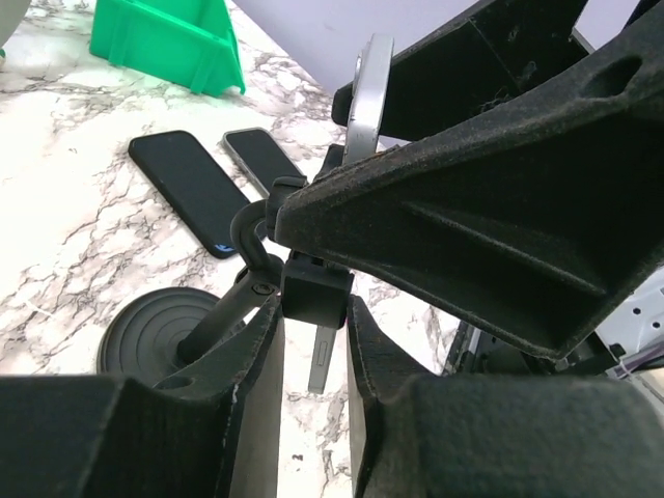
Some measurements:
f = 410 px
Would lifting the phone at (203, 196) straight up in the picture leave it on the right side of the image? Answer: no
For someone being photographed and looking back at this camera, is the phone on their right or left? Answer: right
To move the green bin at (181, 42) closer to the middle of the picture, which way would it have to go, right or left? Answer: right
